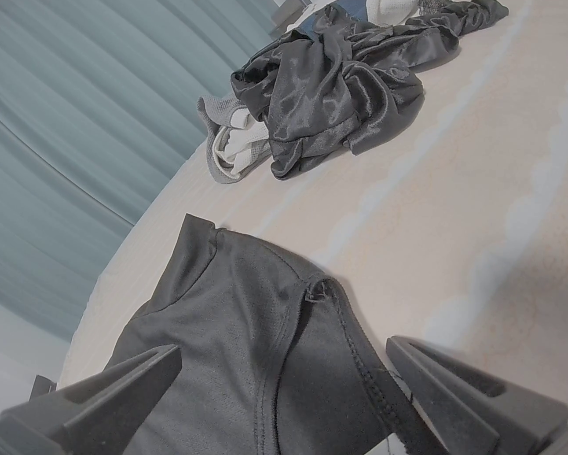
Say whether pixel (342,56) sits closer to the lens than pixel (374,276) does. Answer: no
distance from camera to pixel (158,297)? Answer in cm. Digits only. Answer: 21.7
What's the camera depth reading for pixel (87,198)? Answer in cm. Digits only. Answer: 118.4
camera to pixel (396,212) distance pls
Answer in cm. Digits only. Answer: 11.9
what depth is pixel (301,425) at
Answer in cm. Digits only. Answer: 7.7
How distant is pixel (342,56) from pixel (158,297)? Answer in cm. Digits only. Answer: 30.1
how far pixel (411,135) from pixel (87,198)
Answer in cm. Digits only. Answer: 172.2
